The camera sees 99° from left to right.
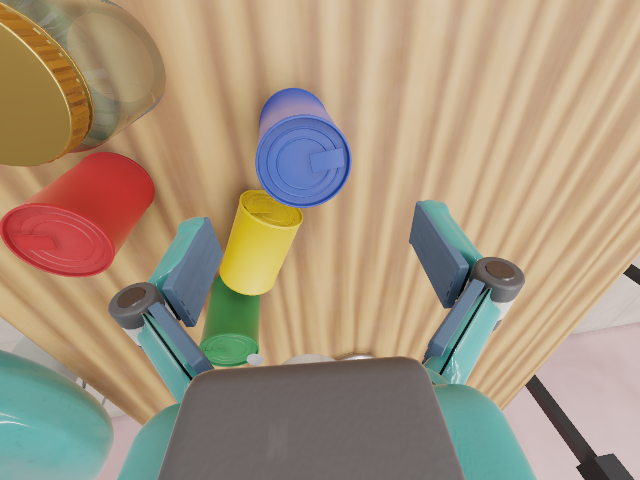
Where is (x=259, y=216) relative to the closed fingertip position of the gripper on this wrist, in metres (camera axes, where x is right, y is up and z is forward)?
(-0.056, 0.017, 0.132)

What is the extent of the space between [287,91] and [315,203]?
10.8 cm

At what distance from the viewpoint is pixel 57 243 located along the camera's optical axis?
0.673ft

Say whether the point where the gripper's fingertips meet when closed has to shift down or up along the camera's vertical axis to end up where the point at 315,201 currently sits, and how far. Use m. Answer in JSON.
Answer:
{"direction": "up", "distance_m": 0.024}

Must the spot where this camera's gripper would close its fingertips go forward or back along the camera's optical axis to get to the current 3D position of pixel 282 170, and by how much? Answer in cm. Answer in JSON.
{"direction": "forward", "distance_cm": 6.0}

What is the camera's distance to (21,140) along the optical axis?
13.1 cm

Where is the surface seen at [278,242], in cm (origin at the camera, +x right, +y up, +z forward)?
(-4.2, -0.3, 27.5)

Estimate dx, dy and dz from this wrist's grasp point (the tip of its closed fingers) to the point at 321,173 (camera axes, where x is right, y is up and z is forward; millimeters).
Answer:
(4, 43, 65)

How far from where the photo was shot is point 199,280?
115mm

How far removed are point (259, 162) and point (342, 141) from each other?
5.9cm

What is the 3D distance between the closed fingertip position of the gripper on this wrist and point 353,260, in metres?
0.27

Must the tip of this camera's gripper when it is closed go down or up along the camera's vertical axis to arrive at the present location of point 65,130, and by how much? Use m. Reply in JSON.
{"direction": "up", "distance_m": 0.046}

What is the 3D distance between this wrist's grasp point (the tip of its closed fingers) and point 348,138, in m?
0.18

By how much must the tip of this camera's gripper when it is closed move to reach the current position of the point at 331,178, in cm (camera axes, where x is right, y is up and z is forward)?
(1.1, 4.0, 6.9)

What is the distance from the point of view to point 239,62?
23.3 cm

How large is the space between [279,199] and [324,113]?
0.07m

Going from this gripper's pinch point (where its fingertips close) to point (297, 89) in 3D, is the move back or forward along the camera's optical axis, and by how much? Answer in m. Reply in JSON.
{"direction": "forward", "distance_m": 0.111}

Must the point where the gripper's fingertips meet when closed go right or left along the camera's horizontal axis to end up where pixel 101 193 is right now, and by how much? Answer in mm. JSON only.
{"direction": "left", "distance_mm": 170}

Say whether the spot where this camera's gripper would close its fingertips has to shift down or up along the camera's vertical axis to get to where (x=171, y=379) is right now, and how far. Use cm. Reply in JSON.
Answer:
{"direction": "down", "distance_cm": 4.5}

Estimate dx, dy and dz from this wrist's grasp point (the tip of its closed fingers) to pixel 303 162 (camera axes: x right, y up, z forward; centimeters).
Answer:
(-0.9, 4.9, 5.8)
